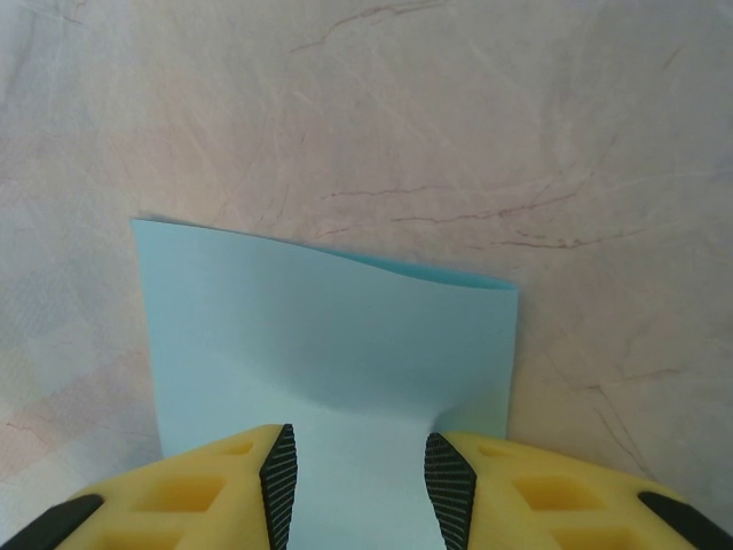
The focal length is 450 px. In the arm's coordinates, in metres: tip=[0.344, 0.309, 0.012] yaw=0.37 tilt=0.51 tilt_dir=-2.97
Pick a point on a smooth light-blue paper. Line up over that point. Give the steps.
Smooth light-blue paper: at (357, 350)
Where the gripper would land: (379, 431)
Offset right in the picture: about -0.005 m
Offset up in the picture: about 0.019 m
Picture right, in the arm's axes = (cos(yaw), sin(yaw)) = (cos(0.37), sin(0.37)) = (0.932, 0.362)
Picture up, in the arm's axes = (-sin(yaw), cos(yaw)) = (-0.362, 0.932)
Move = offset right * picture right + offset up * picture up = -0.005 * (0.932, 0.362) + 0.019 * (-0.362, 0.932) = (-0.012, 0.016) m
Goal = tip + move = (0.344, 0.309) + (-0.012, 0.016) = (0.332, 0.325) m
Length of the move = sqrt((-0.012)^2 + 0.016^2) = 0.02000 m
Already lined up (within 0.02 m)? 0.02000 >= 0.02, so no
